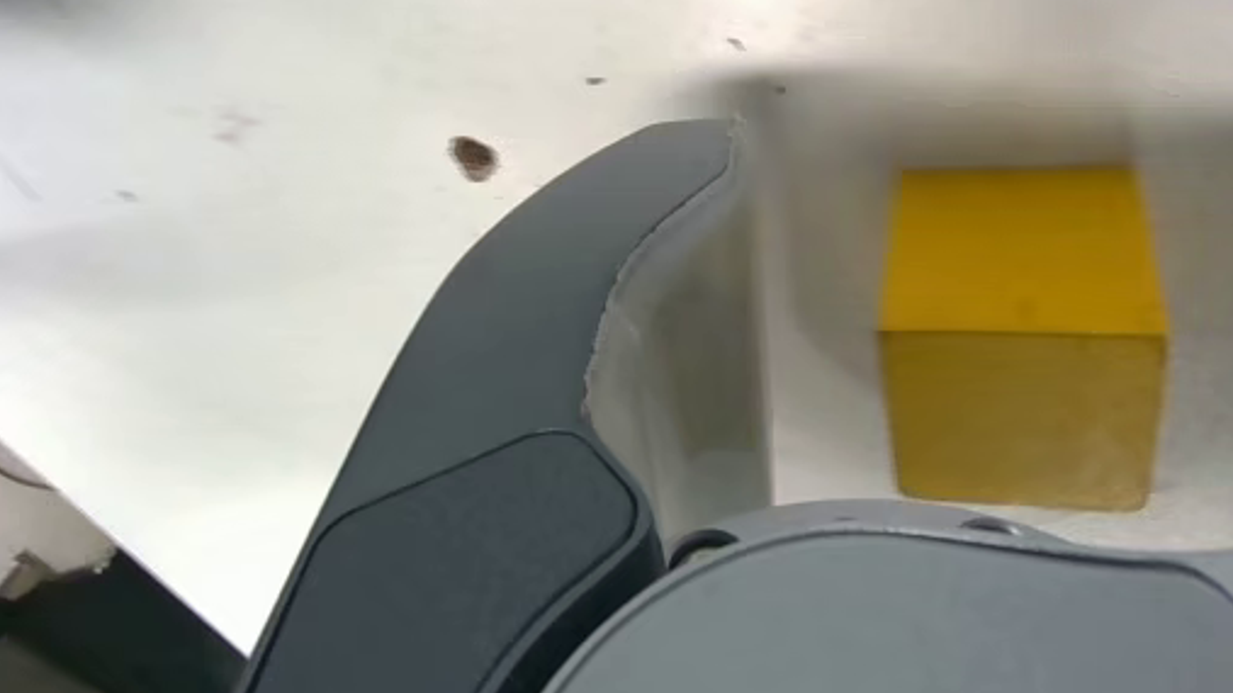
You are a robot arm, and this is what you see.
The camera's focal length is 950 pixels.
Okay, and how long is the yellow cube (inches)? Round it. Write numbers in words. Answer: two inches
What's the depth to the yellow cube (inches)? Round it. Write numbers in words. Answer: five inches
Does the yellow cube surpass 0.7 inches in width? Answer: yes
